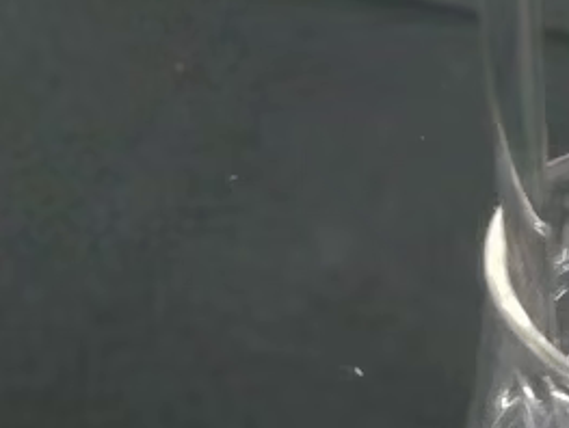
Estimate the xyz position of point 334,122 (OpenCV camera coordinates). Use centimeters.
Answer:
(1.5, -2.8, 40.1)

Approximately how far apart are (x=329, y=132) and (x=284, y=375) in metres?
0.095

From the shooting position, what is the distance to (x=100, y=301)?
35.0 cm

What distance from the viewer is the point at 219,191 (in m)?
0.380

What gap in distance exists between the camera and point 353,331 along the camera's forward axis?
341mm

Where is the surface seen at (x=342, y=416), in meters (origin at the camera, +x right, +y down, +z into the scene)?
(0.014, 0.049, 0.321)

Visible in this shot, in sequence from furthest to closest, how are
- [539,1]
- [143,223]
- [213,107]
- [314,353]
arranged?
[539,1] > [213,107] > [143,223] > [314,353]

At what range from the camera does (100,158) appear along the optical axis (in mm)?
391

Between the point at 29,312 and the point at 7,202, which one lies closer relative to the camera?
the point at 29,312

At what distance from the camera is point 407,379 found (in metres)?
0.329

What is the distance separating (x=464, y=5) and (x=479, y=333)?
0.145m

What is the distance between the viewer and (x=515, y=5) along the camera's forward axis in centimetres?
44.1

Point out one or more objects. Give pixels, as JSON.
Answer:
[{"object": "glass rod", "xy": [509, 76]}]

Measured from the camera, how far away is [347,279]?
35.4cm

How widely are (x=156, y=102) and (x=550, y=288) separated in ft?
0.594

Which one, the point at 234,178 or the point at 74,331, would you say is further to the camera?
the point at 234,178

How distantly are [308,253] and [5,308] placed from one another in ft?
0.270

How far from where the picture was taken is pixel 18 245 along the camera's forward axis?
36.5cm
